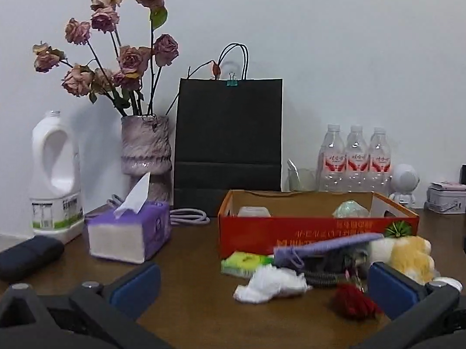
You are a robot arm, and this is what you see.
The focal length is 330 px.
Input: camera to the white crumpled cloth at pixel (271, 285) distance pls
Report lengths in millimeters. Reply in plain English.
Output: The white crumpled cloth at pixel (271, 285) appears at a camera distance of 363 mm.
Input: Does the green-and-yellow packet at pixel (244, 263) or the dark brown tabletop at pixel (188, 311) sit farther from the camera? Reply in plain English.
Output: Of the two, the green-and-yellow packet at pixel (244, 263) and the dark brown tabletop at pixel (188, 311), the farther is the green-and-yellow packet.
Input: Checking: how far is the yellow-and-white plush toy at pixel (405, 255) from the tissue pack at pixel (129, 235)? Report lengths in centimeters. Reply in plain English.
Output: In the real scene, the yellow-and-white plush toy at pixel (405, 255) and the tissue pack at pixel (129, 235) are separated by 38.2 cm, point to point.
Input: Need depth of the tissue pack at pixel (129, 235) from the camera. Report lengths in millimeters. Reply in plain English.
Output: Along the camera's viewing axis, the tissue pack at pixel (129, 235) is 442 mm out.
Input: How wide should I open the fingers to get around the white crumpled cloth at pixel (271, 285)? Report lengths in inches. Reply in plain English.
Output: The real-world width of the white crumpled cloth at pixel (271, 285) is close to 1.6 in.
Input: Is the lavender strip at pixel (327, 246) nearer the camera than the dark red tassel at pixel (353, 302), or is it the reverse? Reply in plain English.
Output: Weighing the lavender strip at pixel (327, 246) against the dark red tassel at pixel (353, 302) for camera distance, the nearer is the dark red tassel.
